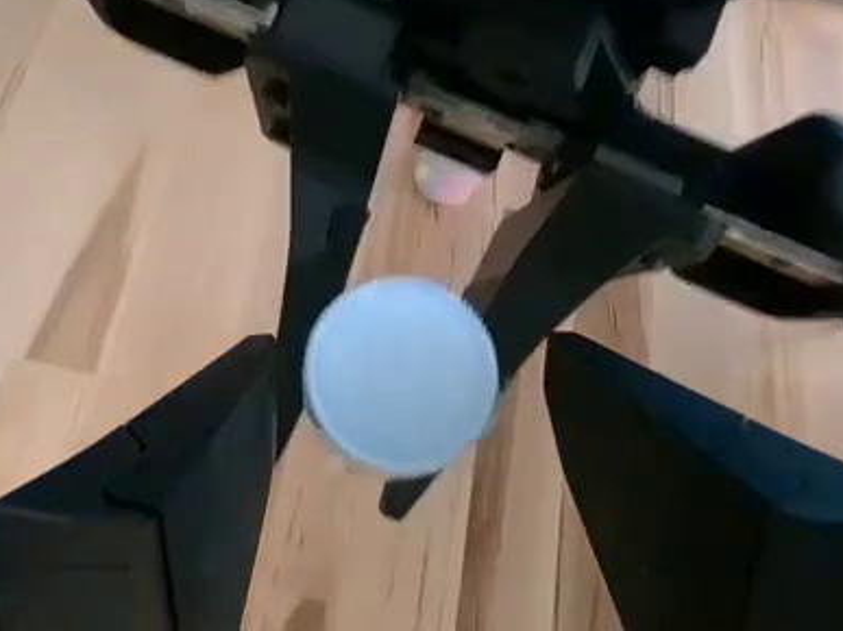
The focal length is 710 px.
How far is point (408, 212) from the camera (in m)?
0.378
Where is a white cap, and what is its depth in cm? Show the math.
Location: (397, 355)
Edges: (331, 304), (469, 443)
Size in the image = sqrt((469 - 331)^2 + (443 - 304)^2) = 196 px
Physical size ≈ 2.6 cm
Distance from the camera = focal length * physical size / size in the image = 710 * 2.6 / 196 = 9.4 cm
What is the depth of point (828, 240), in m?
0.131
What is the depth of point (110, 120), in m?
0.370
